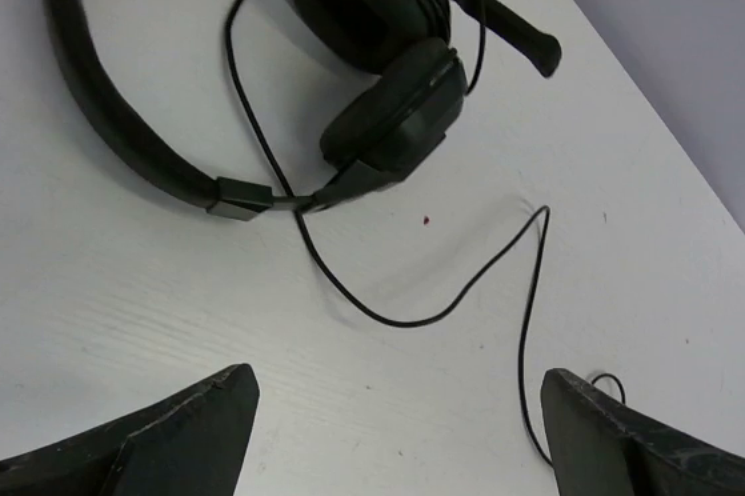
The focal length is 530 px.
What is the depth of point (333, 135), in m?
0.262
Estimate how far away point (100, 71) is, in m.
0.216
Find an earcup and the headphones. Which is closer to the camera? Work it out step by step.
Earcup: pixel (369, 115), depth ≈ 25.2 cm
Headphones: pixel (393, 38), depth ≈ 27.9 cm
Comparison: 25.2 < 27.9
Closer: earcup
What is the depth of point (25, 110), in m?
0.210
